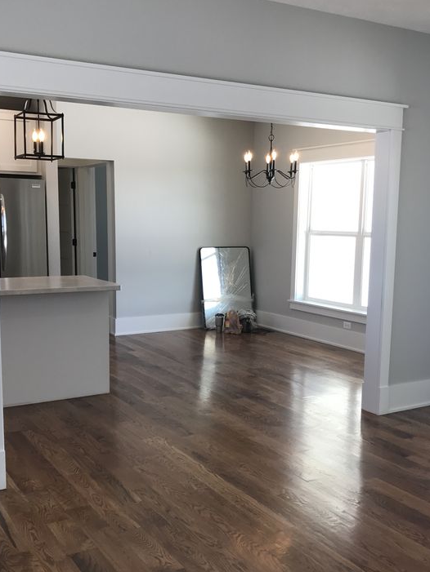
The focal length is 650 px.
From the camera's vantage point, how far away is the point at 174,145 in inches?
306

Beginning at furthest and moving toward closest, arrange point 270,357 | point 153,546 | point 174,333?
point 174,333 → point 270,357 → point 153,546

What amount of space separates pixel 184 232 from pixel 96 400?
3.40 m

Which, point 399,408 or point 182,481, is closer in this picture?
point 182,481

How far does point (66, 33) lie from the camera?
3336mm

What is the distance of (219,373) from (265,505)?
2695 millimetres

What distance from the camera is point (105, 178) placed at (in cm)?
767

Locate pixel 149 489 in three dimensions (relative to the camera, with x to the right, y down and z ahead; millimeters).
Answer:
(-348, 1075, 3359)

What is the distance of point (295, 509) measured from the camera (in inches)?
124

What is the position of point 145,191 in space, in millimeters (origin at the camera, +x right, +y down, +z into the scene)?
(-807, -1103, 7612)

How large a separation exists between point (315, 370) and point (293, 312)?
70.7 inches

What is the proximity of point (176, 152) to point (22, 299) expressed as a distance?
12.0ft

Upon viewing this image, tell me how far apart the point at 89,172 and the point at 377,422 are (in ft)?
17.1

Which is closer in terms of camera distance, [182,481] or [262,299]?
[182,481]

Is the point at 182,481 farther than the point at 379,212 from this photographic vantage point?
No

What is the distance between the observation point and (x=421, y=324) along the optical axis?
4861 mm

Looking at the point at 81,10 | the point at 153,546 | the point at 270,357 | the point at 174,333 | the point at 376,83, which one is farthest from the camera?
the point at 174,333

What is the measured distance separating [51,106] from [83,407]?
2.48 m

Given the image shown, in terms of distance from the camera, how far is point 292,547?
9.10 ft

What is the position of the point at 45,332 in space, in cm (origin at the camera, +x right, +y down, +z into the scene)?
(-128, 35, 484)

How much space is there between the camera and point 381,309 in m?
4.63

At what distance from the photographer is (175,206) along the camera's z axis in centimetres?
784

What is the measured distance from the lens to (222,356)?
6561 mm
